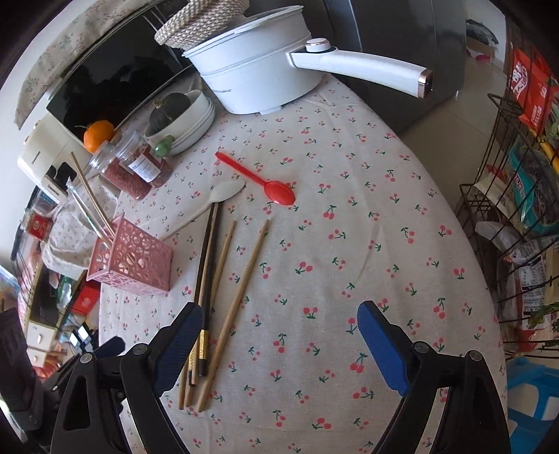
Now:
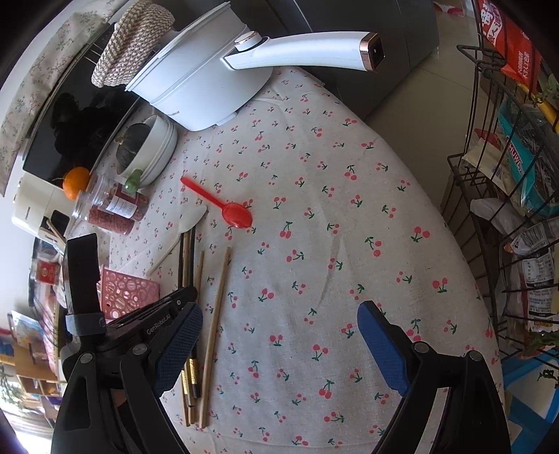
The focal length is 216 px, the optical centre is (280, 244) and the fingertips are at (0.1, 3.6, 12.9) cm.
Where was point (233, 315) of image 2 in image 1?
[264, 285]
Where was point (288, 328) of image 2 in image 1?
[324, 300]
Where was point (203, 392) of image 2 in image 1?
[211, 369]
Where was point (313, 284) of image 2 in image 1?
[353, 261]
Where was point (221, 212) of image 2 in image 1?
[262, 188]
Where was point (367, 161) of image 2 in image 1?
[403, 169]
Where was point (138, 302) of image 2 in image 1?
[149, 263]
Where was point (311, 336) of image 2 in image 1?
[347, 309]
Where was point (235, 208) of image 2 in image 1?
[277, 187]
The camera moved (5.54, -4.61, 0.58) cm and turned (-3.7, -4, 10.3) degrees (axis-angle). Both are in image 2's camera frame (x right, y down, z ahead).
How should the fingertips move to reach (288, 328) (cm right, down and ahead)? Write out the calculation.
Same point in image 1: (324, 300)
Lens distortion: small
Corrected for the turn = (324, 300) rotated by (3.7, 4, -10.3) degrees = (347, 276)
Shift in x = 347 − 288 = 59 px
Pixels from centre = 347 − 280 = 67 px
Depth = (focal length × move right − pixels from centre × move ahead) ÷ shift = (216 × 5.54 − 67 × 0.58) ÷ 59 = (1196.64 − 38.86) ÷ 59 = 1157.78 ÷ 59 = 19.6 cm
Right of the camera ≈ 0.7 cm
Down from the camera ≈ 8.1 cm
Offset = (right, down, depth) − fingertips = (0.7, 8.1, 19.6) − (0.1, 3.6, 12.9) = (0.6, 4.5, 6.7) cm
Between the fingers? no
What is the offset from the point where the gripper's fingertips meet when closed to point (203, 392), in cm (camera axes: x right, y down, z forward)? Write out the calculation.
Same point in image 1: (211, 369)
Lens distortion: too large to triangulate
Depth by eye ≈ 20.1 cm
Right of the camera ≈ -9.2 cm
Down from the camera ≈ 17.6 cm
Offset = (right, down, depth) − fingertips = (-9.2, 17.6, 20.1) − (0.1, 3.6, 12.9) = (-9.3, 14.0, 7.2) cm
Between the fingers? no
